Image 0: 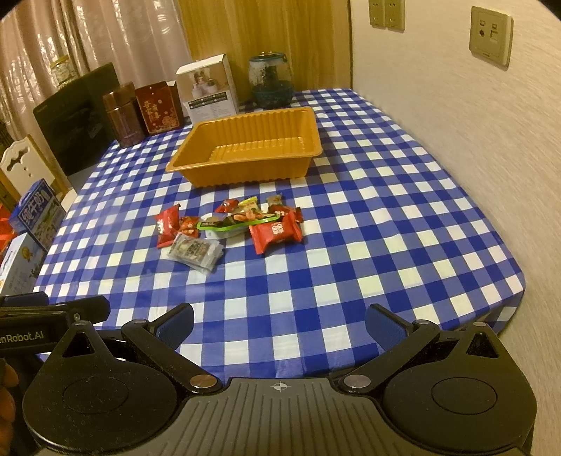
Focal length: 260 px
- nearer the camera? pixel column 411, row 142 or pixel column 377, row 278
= pixel column 377, row 278
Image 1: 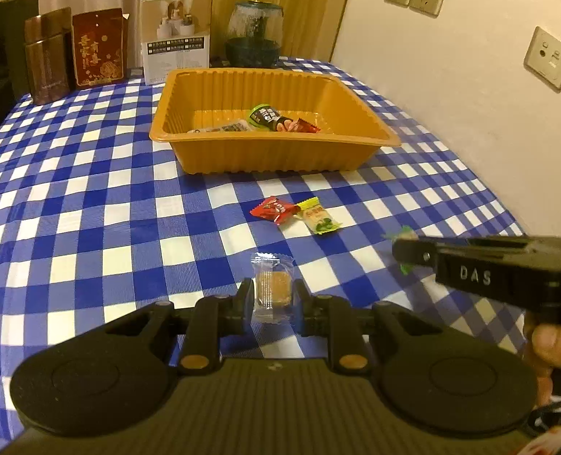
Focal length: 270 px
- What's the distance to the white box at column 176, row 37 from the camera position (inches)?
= 15.0
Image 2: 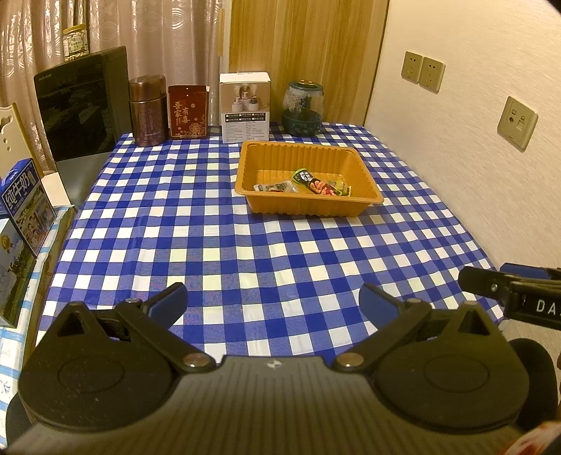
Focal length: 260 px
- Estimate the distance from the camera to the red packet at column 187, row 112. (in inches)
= 25.7
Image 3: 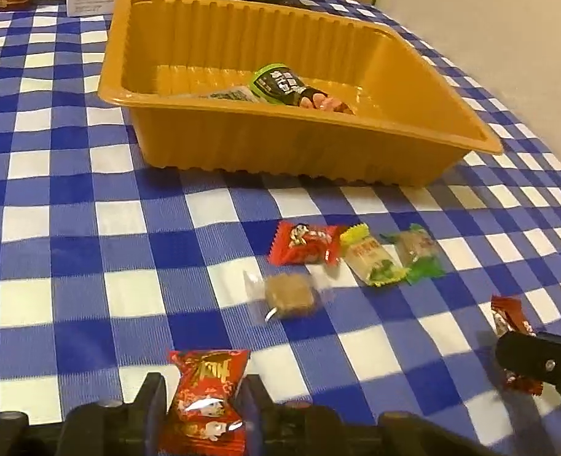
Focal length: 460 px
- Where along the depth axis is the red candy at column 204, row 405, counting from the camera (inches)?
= 5.5
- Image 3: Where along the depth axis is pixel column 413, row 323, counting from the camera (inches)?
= 9.7
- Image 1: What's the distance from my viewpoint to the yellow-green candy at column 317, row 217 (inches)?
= 10.0
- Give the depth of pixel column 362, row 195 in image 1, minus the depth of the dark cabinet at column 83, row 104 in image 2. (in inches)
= -14.3
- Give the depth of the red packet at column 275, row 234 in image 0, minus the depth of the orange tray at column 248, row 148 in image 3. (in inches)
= 2.4
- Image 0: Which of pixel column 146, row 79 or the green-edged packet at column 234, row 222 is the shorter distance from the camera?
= green-edged packet at column 234, row 222
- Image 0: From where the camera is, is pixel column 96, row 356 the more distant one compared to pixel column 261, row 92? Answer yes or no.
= No
